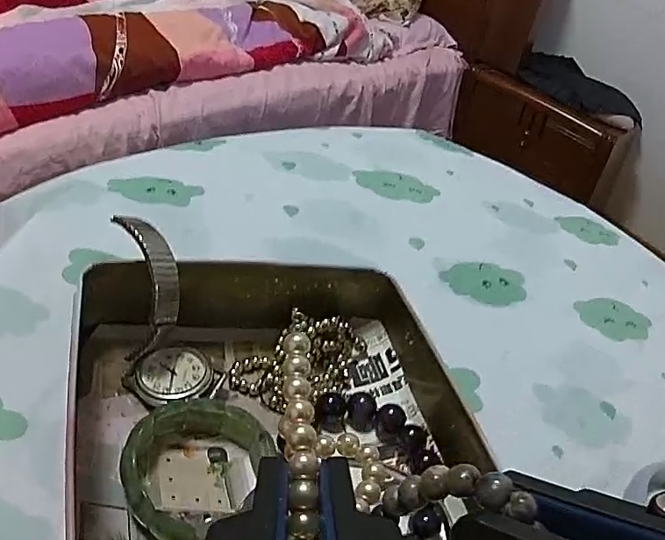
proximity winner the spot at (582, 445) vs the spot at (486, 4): spot at (582, 445)
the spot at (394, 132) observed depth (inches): 20.2
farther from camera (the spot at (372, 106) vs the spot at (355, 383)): spot at (372, 106)
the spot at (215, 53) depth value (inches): 39.9
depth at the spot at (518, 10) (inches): 61.5
